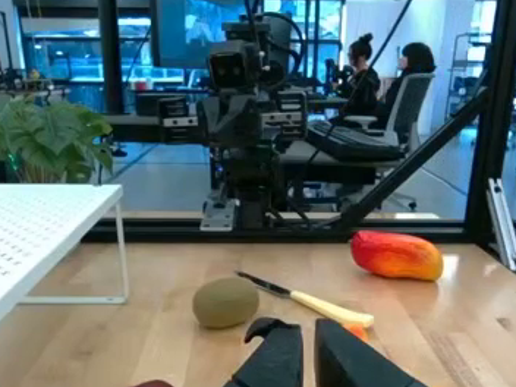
Counting items across the picture from one side, which side, left or right, should you count from for the long red-orange-yellow fruit near (392, 254) to be counted after the brownish-green oval fruit near (225, 304)?
A) right
B) left
-> B)
After img = np.fliplr(img), which side of the brownish-green oval fruit near (225, 304) is the long red-orange-yellow fruit near (392, 254) on, left or right?
A) left
B) right
-> A)
